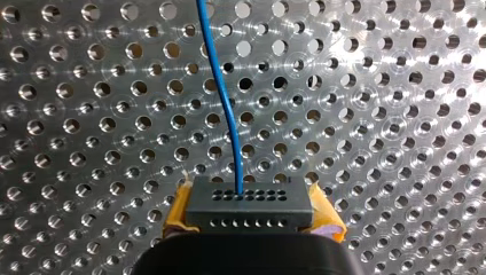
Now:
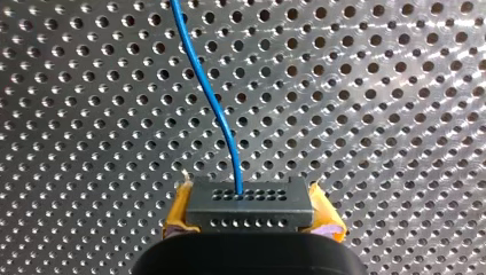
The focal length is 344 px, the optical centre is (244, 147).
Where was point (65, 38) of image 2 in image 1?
out of view
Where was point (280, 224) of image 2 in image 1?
moved
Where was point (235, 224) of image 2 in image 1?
moved
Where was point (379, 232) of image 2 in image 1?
out of view
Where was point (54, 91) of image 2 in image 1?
out of view
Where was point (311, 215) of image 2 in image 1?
on the gripper
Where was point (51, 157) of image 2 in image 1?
out of view
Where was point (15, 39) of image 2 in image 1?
out of view
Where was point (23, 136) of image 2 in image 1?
out of view
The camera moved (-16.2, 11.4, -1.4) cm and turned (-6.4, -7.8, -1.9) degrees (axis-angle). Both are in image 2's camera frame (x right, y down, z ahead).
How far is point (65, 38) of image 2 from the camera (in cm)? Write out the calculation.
Same point in image 1: out of view, so can't triangulate
Depth by eye ≈ 26.7 cm
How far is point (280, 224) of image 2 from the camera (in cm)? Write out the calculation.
Same point in image 1: it moved, so can't triangulate
Depth by eye ≈ 12.2 cm
